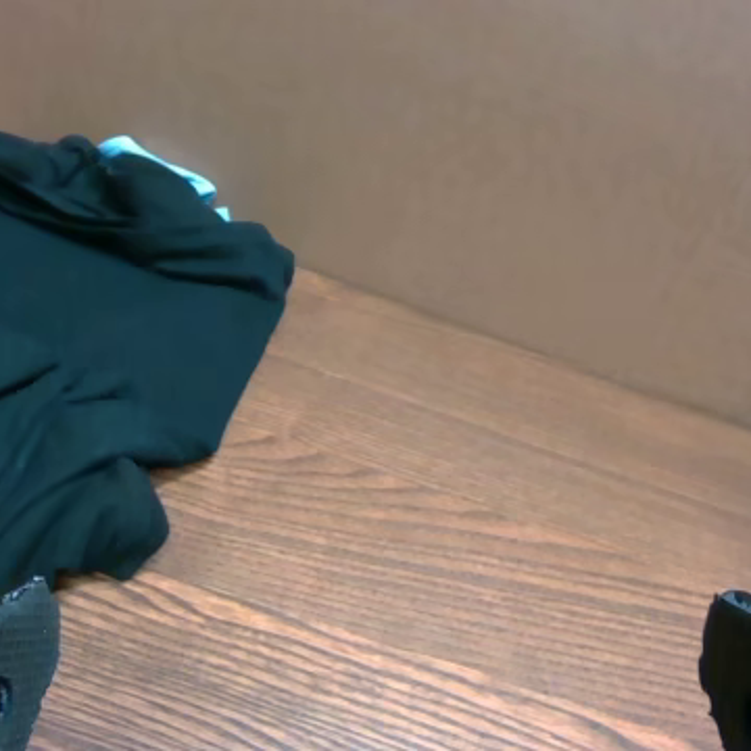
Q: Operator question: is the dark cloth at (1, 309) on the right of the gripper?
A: No
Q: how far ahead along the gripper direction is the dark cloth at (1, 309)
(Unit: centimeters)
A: Approx. 28.6 cm
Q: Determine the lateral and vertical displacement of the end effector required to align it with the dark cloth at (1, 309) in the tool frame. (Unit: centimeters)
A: 21.8 cm left and 6.1 cm down
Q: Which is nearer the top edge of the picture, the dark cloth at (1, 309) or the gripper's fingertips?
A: The dark cloth at (1, 309)
